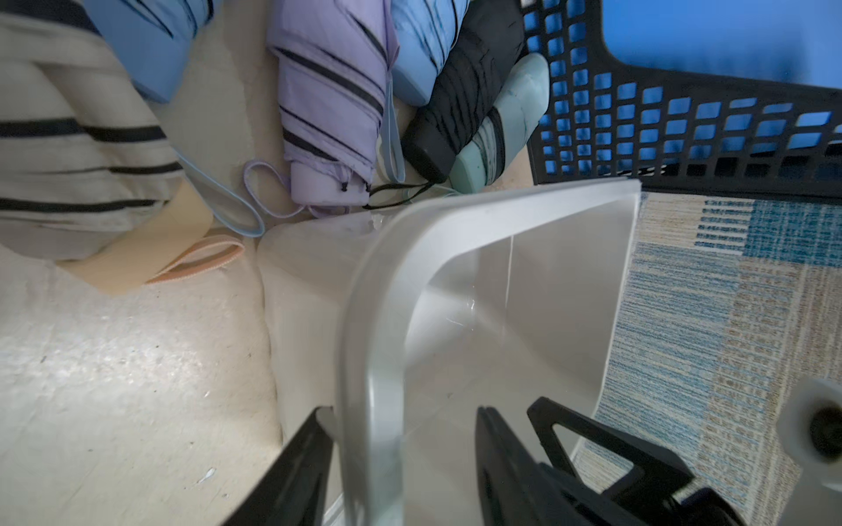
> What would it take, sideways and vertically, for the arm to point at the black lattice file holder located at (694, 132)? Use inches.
right by 11.0 inches; up by 2.3 inches
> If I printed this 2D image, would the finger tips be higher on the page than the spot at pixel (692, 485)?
yes
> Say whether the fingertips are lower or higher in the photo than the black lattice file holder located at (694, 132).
lower
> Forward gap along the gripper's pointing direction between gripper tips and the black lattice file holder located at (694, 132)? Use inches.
9.5 inches
